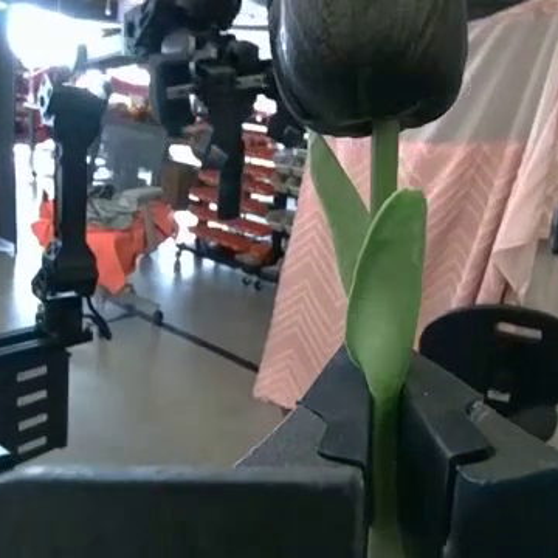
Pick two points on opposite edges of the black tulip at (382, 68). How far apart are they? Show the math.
Actual size ≈ 3.9 cm
Edge pixels: (273, 68), (464, 68)
Size in the image = 464 - 273 = 191 px
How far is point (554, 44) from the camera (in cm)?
158.0
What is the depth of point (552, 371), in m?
1.206
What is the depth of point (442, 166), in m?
1.816
